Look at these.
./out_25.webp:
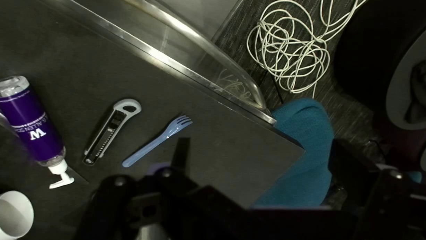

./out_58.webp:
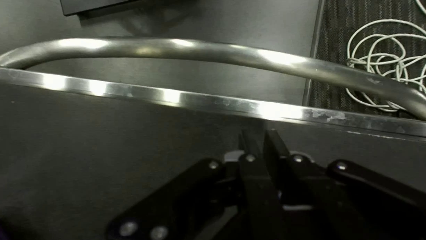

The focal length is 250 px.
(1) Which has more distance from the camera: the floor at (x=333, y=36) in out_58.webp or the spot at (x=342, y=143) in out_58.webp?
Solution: the floor at (x=333, y=36) in out_58.webp
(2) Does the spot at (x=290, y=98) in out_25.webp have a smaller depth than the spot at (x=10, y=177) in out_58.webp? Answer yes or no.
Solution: no
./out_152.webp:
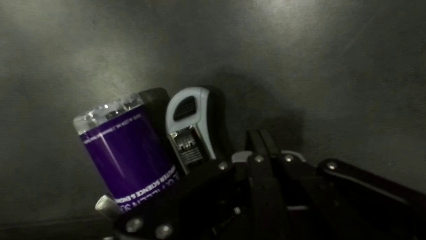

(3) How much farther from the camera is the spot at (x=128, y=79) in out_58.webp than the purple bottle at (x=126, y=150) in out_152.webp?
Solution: 35.5 in
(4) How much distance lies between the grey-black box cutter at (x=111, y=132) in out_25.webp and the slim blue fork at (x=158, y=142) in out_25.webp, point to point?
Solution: 3.4 in
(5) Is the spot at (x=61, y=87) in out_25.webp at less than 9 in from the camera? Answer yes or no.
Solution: no
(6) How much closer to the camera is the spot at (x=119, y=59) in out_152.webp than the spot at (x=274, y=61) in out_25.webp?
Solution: 47.2 in
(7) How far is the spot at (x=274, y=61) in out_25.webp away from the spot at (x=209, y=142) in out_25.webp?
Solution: 39.4 in
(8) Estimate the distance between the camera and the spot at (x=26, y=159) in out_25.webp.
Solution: 18.0 in
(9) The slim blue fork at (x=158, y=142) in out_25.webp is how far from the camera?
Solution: 19.1 in
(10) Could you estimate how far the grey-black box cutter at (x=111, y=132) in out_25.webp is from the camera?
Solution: 17.5 in
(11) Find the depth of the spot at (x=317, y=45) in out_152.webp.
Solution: 7.2 in
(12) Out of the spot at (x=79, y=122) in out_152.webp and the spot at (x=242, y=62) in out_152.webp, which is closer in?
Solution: the spot at (x=79, y=122) in out_152.webp
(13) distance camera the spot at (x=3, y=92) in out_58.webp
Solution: 8.6 in
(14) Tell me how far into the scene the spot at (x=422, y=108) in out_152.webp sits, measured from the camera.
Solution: 7.3 in
